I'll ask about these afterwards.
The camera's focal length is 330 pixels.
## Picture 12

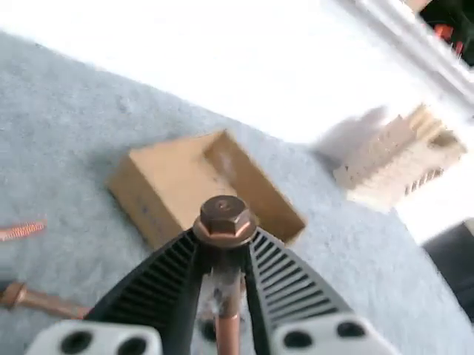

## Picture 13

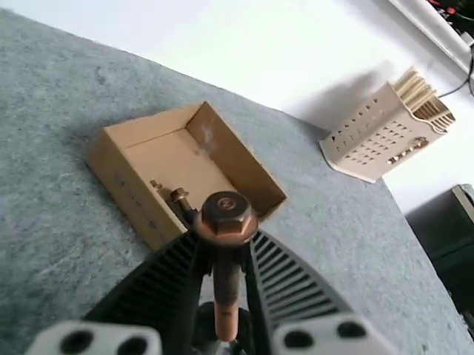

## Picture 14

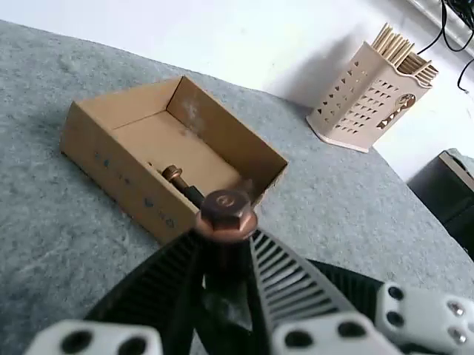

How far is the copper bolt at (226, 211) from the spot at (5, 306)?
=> 18.7 cm.
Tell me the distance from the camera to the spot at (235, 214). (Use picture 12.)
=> 11.2 cm.
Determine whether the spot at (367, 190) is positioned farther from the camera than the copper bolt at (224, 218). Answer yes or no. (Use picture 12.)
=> Yes.
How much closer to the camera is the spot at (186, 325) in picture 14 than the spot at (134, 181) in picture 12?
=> 19.8 cm.
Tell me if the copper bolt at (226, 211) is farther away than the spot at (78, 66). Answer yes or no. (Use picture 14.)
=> No.
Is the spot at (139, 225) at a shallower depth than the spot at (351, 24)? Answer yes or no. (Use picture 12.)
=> Yes.
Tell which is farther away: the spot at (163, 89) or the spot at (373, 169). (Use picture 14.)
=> The spot at (373, 169).
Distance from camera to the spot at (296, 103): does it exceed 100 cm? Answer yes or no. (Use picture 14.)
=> No.
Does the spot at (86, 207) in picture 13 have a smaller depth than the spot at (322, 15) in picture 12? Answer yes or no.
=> Yes.
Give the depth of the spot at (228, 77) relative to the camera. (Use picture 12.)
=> 49.5 cm.
